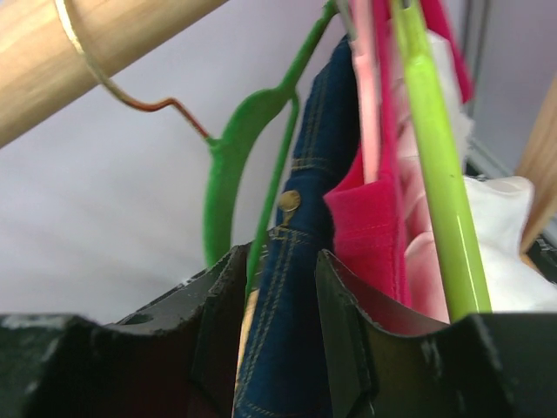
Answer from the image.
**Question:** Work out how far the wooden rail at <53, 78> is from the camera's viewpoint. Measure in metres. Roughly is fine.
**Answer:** Around 0.09 meters

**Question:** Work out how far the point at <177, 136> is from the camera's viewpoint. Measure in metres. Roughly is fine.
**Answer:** Around 0.44 meters

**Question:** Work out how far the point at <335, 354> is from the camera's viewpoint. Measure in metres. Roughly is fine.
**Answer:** Around 0.09 meters

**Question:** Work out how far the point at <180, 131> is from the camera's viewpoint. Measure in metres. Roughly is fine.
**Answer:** Around 0.44 meters

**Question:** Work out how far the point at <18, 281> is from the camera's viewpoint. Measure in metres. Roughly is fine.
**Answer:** Around 0.53 meters

